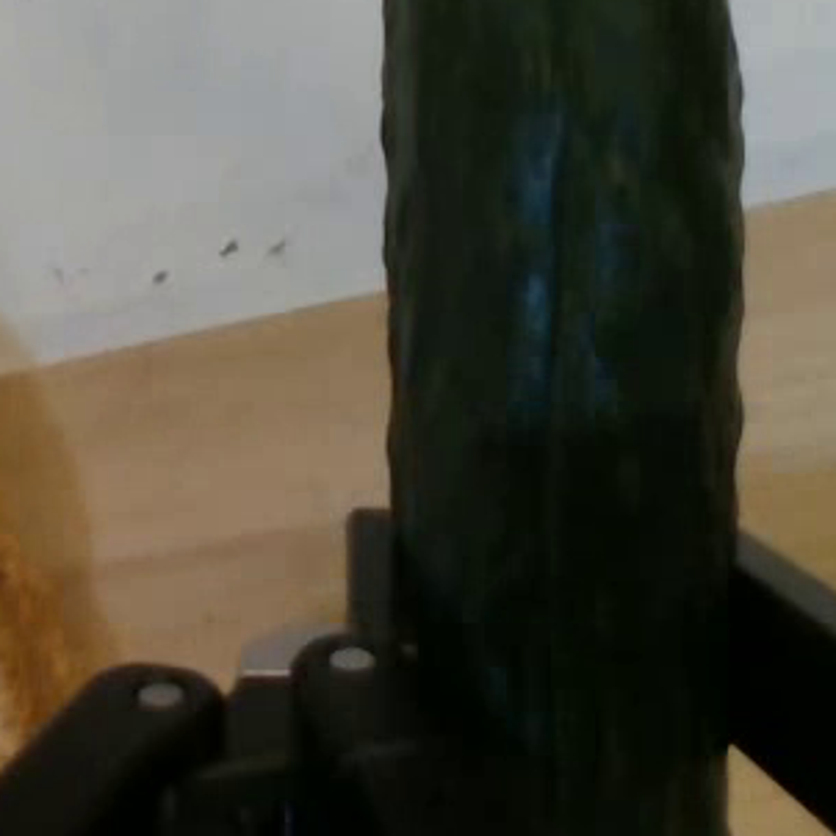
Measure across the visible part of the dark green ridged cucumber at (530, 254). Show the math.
Physical size ≈ 3.2 cm
Edges: (386, 254), (740, 254)
Apparent size = 740 − 386 = 354 px
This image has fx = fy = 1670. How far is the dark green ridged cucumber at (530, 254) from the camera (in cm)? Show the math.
Depth = focal length × physical size / apparent size = 1670 × 3.2 / 354 = 15.1 cm
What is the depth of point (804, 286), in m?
0.313
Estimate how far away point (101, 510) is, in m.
0.360
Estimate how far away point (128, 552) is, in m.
0.357
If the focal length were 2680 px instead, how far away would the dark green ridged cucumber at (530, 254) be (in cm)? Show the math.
Depth = focal length × physical size / apparent size = 2680 × 3.2 / 354 = 24.2 cm
